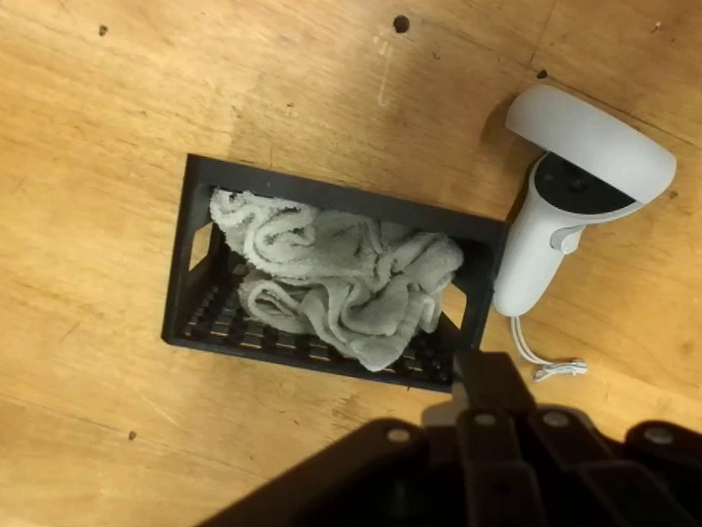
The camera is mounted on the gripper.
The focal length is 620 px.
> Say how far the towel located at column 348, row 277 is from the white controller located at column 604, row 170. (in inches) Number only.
5.3
